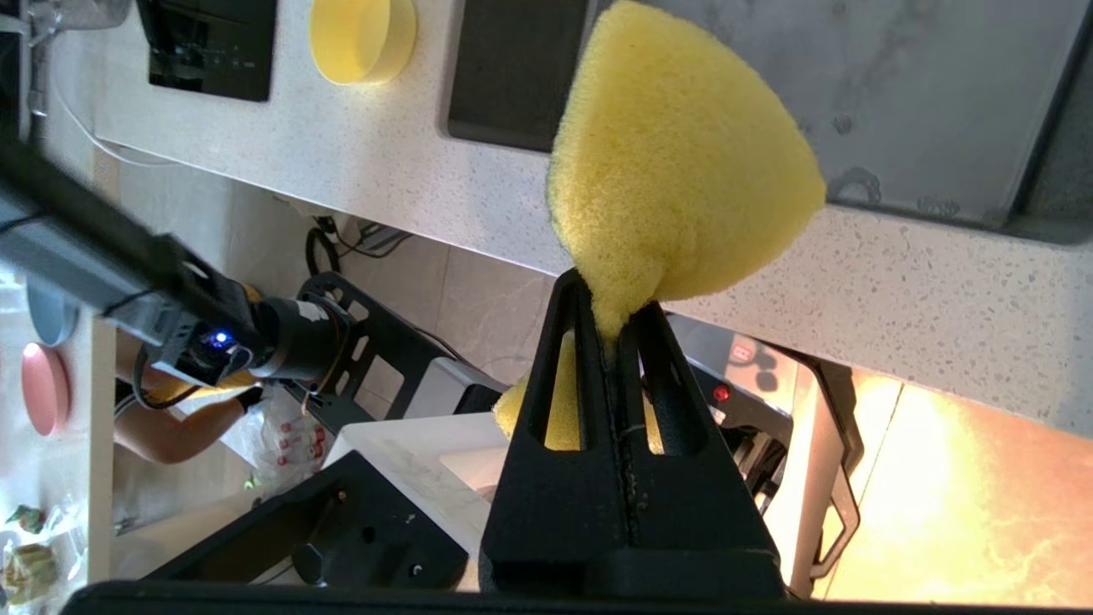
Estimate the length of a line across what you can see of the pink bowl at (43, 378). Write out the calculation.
Actual span ≈ 18.6 cm
Edges: (38, 344), (53, 434)
Span in pixels = √((53 − 38)² + (434 − 344)²) = 91 px
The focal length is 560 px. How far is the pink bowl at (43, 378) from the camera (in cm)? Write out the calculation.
Distance = focal length × actual span / span in pixels = 560 × 18.6 / 91 = 114.5 cm
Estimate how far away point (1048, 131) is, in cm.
46.2
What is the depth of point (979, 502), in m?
1.029
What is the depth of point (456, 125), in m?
0.553
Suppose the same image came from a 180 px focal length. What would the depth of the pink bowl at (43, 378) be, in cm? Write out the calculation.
Distance = focal length × actual span / span in pixels = 180 × 18.6 / 91 = 36.8 cm
